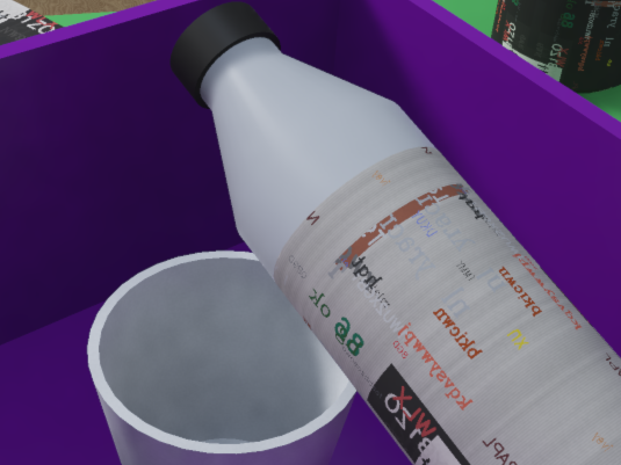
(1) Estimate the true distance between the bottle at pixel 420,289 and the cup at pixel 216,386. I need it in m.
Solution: 0.119 m
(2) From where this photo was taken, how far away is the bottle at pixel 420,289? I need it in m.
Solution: 0.263 m
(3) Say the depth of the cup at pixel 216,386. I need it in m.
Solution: 0.361 m
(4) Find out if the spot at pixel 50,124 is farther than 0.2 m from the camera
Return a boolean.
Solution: True
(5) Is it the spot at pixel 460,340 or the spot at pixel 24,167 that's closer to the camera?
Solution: The spot at pixel 460,340
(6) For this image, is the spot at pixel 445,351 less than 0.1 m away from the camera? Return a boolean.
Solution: False
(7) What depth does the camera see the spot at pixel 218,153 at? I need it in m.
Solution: 0.418 m
